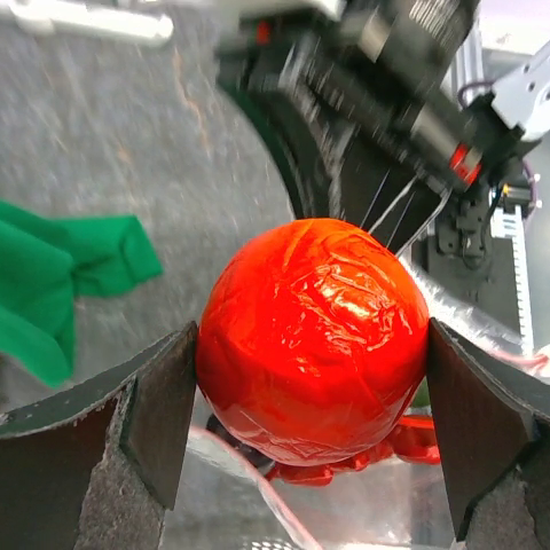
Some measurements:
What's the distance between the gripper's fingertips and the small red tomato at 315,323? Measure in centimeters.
around 3.2 cm

